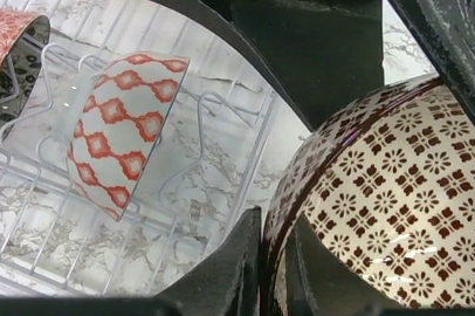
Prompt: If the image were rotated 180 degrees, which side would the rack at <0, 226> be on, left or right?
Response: right

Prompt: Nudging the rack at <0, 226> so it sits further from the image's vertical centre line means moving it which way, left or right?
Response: left

